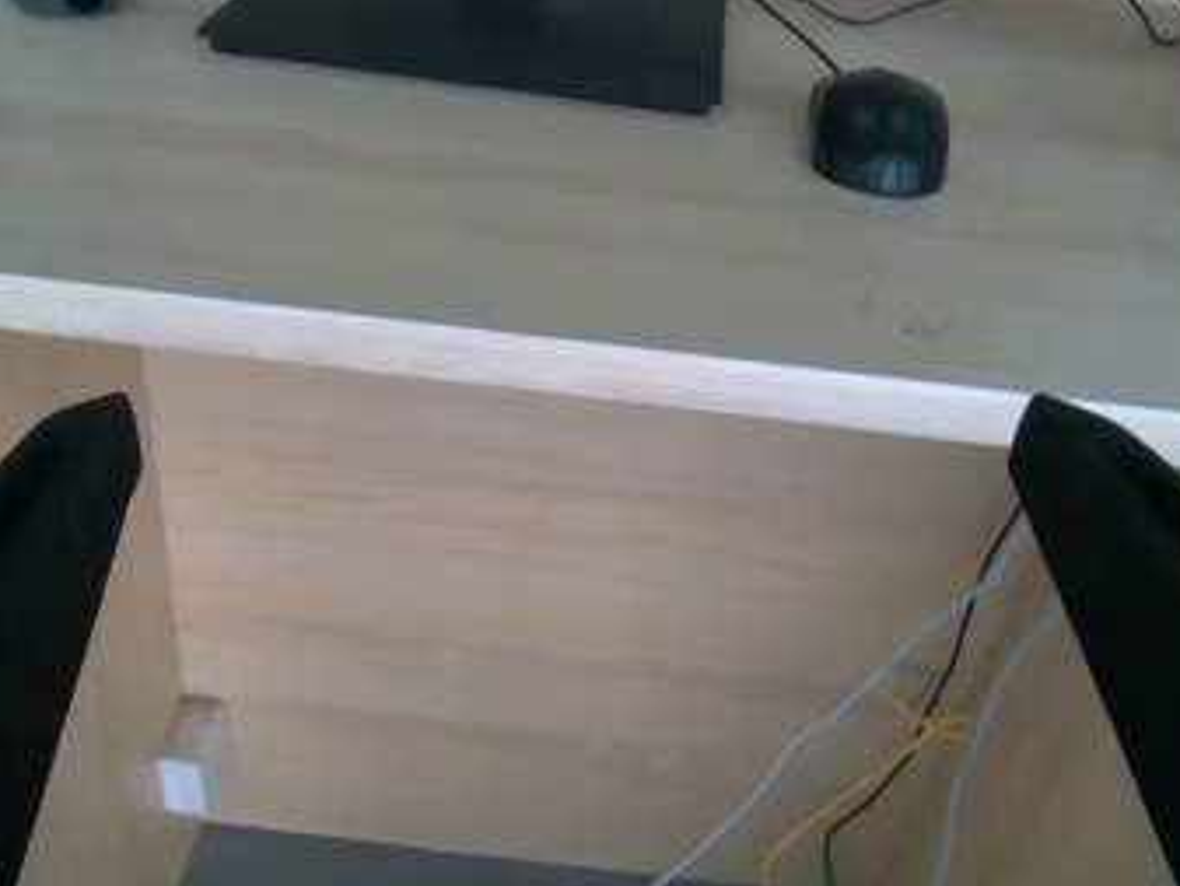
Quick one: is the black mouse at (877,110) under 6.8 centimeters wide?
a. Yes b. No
a
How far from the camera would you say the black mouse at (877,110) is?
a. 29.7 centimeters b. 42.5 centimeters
b
